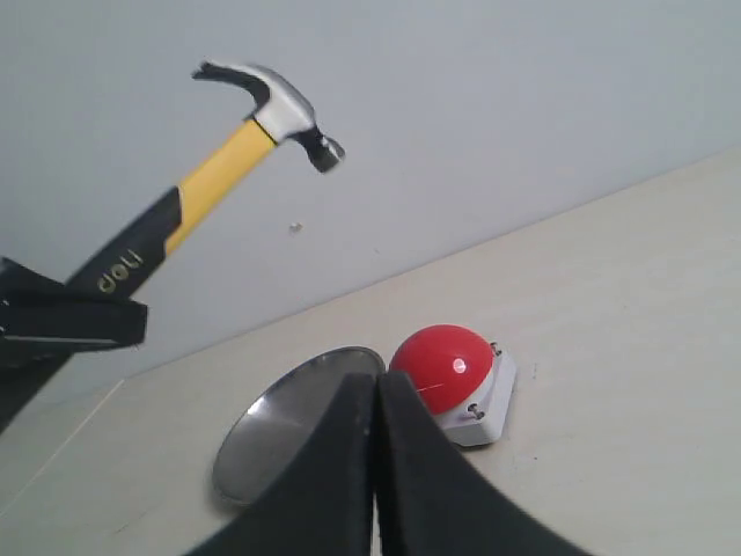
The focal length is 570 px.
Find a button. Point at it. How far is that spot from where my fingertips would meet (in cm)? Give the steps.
Where the fingertips would meet: pixel (376, 417), depth ≈ 12.0 cm
Button: pixel (444, 364), depth ≈ 42.2 cm
Forward = object depth - fingertip depth = 42.2 - 12.0 = 30.2 cm
Right of the fingertips ≈ 5.4 cm
Down from the fingertips ≈ 4.6 cm
Straight-line distance = √(forward² + right² + down²) = √(30.2² + 5.4² + 4.6²) = 31.0 cm
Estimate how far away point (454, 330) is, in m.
0.443
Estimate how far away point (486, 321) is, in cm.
55.9
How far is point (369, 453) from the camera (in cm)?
9.2
